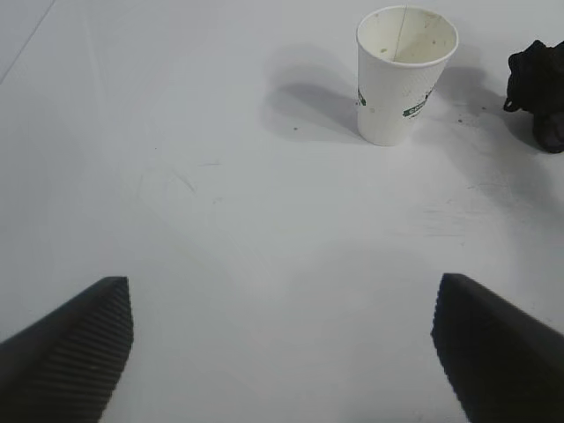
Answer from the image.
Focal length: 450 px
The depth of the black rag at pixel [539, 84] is 463 mm.
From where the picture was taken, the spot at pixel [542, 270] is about 411 mm away.
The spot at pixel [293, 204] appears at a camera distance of 451 mm.
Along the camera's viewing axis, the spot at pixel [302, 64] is 573 mm out.
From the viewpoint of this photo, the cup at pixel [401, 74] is 400 mm away.
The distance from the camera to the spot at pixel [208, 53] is 585 mm.
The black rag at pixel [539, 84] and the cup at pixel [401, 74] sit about 168 mm from each other.
